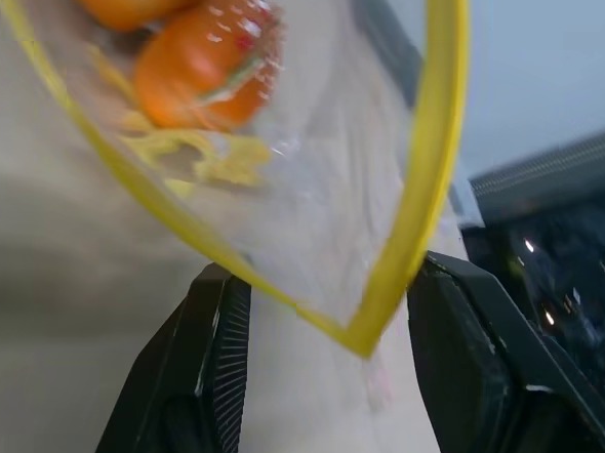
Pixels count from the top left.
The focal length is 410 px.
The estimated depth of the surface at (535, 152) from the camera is 78cm.
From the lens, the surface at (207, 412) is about 6cm away.
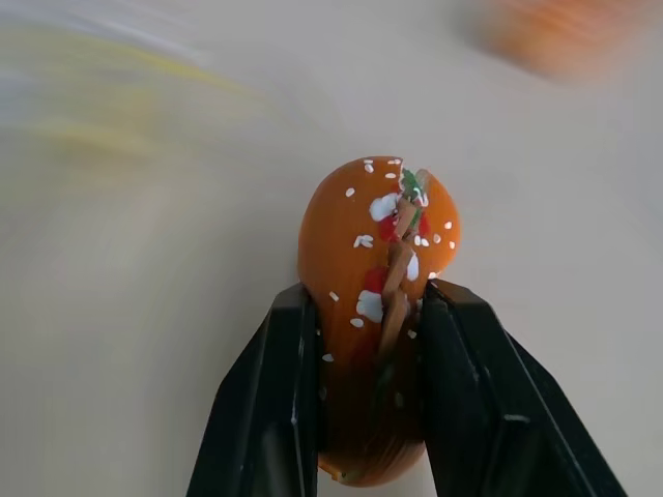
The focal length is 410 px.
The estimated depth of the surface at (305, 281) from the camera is 8cm.
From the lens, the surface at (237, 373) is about 6cm away.
